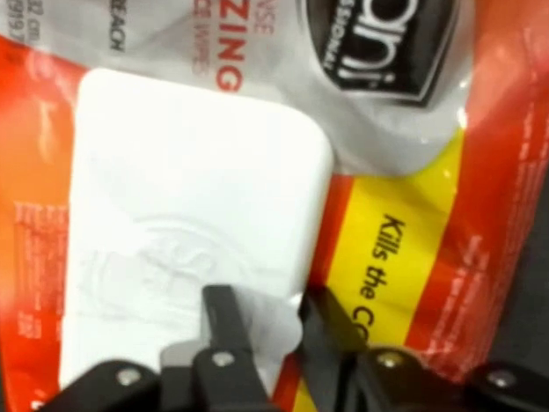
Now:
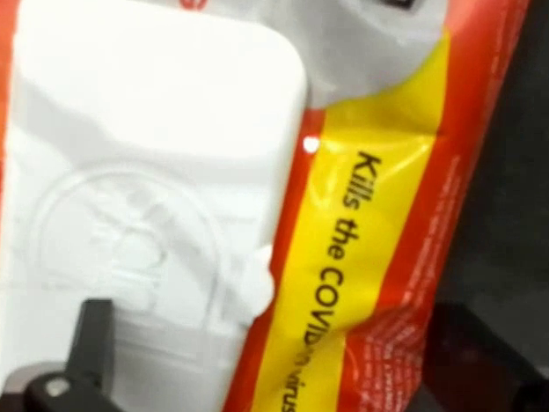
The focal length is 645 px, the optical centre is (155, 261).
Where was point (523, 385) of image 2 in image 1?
on the gripper
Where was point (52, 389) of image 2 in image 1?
on the gripper
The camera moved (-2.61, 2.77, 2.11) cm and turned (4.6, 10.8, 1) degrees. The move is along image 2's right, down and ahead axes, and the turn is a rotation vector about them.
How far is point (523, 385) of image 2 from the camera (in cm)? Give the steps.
Same point in image 1: it moves with the camera, so can't triangulate
Estimated depth ≈ 12.5 cm
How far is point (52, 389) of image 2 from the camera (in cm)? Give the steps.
Same point in image 1: it moves with the camera, so can't triangulate
Estimated depth ≈ 11.5 cm
